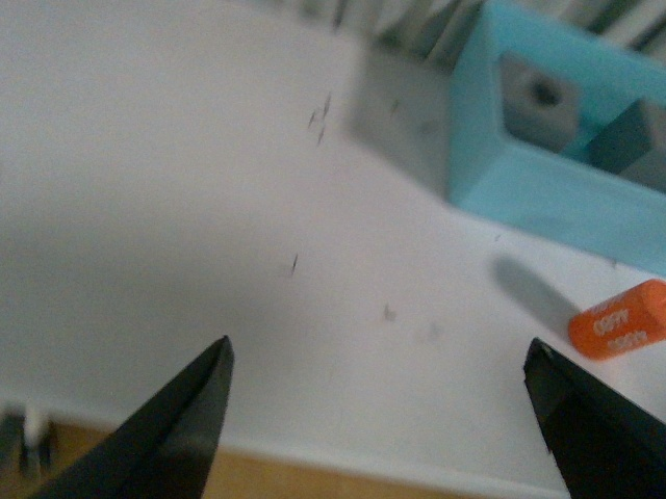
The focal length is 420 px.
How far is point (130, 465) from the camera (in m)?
0.062
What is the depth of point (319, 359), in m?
0.316
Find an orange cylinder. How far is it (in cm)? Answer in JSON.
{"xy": [625, 322], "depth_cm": 33.1}
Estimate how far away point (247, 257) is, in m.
0.342
